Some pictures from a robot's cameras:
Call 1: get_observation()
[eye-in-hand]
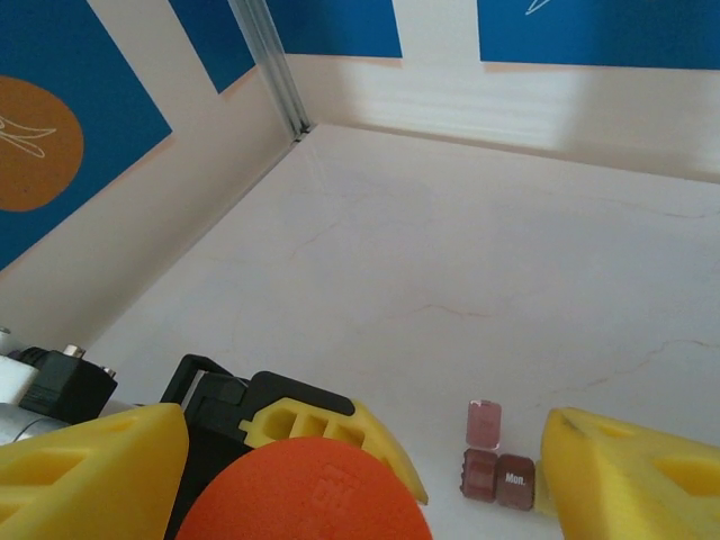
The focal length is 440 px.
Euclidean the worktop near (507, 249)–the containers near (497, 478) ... 10.8 inches
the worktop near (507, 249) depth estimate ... 21.2 inches
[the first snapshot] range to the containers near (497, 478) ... 14.2 inches
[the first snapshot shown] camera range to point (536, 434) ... 15.5 inches
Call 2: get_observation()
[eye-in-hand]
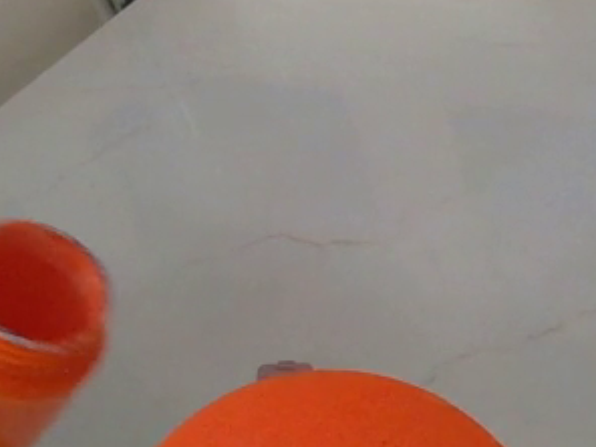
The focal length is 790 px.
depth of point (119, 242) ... 21.2 inches
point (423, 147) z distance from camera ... 19.9 inches
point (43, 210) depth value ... 23.8 inches
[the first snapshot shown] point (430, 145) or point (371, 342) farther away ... point (430, 145)
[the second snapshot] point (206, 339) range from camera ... 17.4 inches
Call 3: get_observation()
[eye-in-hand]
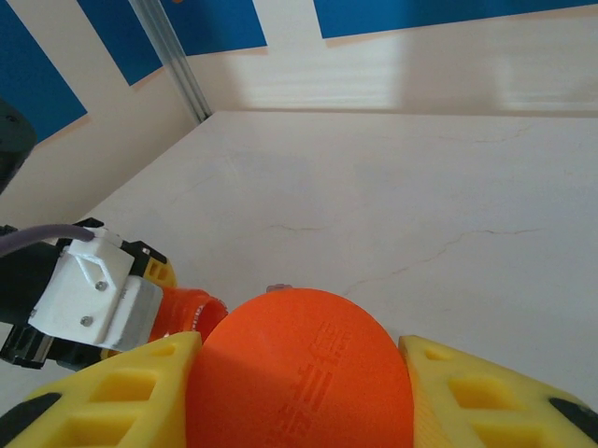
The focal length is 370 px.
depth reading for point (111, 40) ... 28.8 inches
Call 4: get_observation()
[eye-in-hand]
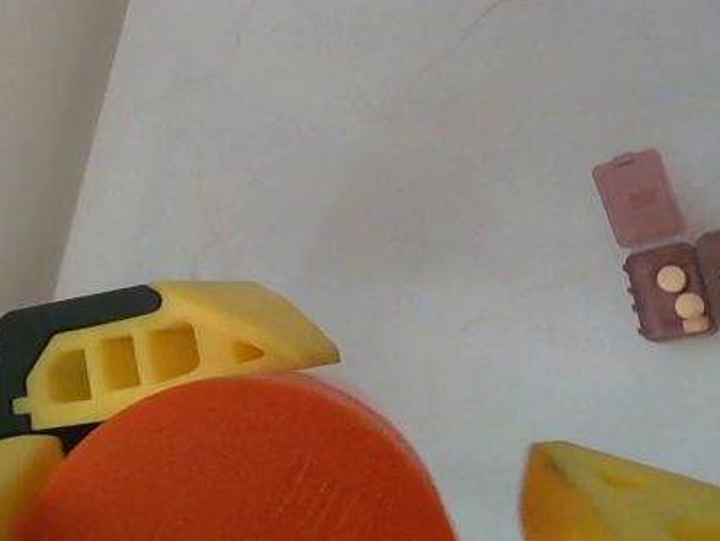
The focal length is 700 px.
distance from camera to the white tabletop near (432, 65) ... 16.6 inches
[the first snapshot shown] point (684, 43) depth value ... 18.0 inches
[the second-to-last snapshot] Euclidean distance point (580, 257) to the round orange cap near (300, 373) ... 13.9 inches
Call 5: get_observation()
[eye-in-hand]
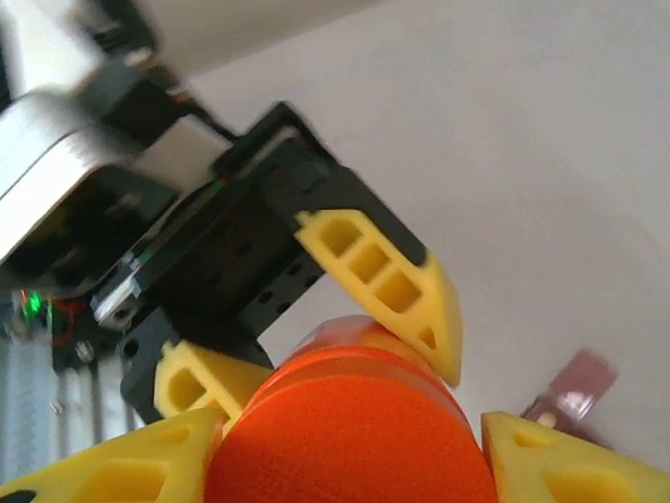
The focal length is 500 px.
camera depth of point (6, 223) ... 3.9 inches
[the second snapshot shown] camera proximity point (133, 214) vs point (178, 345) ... point (178, 345)
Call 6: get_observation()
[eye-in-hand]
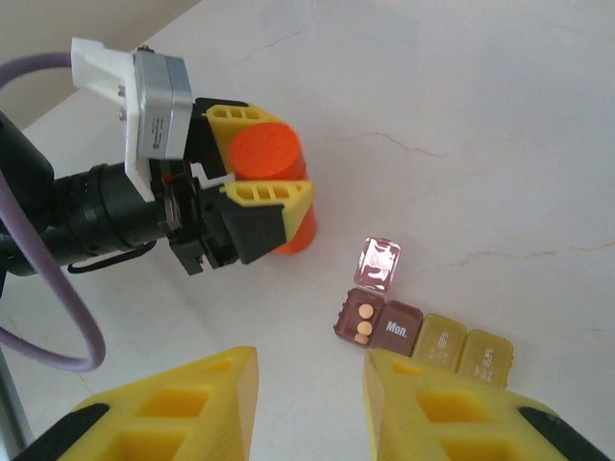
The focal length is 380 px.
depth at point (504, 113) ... 14.1 inches
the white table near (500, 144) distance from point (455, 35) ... 6.4 inches
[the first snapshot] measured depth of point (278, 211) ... 27.9 inches
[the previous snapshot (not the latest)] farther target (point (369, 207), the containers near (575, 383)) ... the containers near (575, 383)
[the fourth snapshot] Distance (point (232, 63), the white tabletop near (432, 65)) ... 7.5 inches
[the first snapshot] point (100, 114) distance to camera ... 24.1 inches
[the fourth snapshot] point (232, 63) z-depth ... 21.2 inches
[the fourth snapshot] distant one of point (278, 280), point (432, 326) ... point (278, 280)
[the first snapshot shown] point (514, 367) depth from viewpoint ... 17.4 inches
